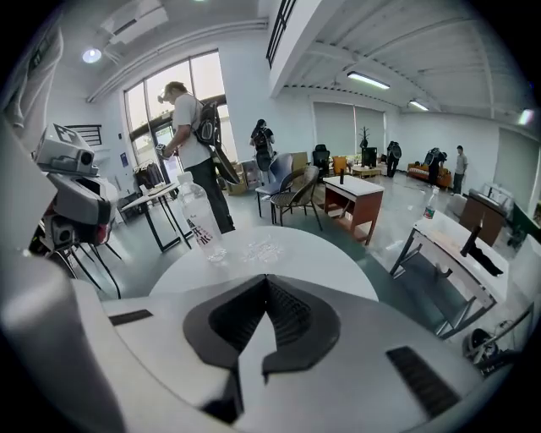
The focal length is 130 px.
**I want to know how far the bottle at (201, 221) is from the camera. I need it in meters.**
Approx. 0.259 meters.

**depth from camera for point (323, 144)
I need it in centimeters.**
Approx. 337.4 centimeters.

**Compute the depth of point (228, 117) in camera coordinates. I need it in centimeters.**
Approx. 312.0 centimeters.

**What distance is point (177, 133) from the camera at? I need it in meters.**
Approx. 0.797 meters.

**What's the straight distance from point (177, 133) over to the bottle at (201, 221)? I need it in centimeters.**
Approx. 102.5 centimeters.

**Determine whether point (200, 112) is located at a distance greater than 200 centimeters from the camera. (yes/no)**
No.

